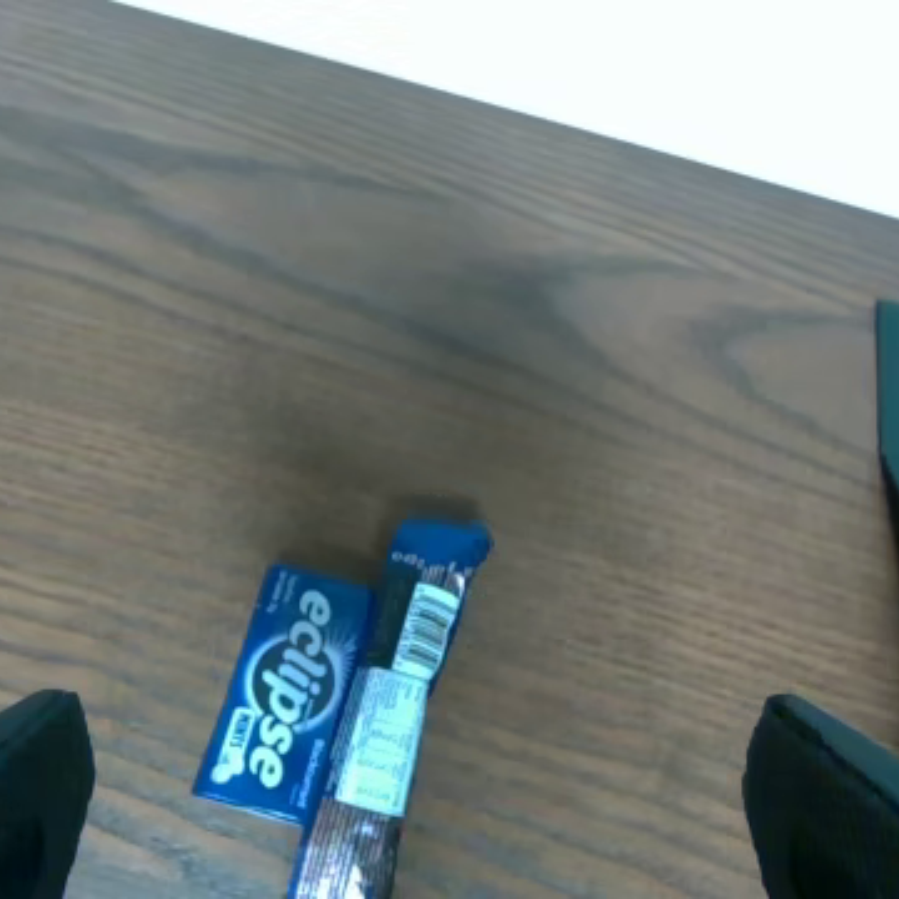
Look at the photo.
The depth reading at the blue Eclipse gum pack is 9.8 in.
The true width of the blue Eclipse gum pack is 1.4 in.
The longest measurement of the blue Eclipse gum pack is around 2.9 in.
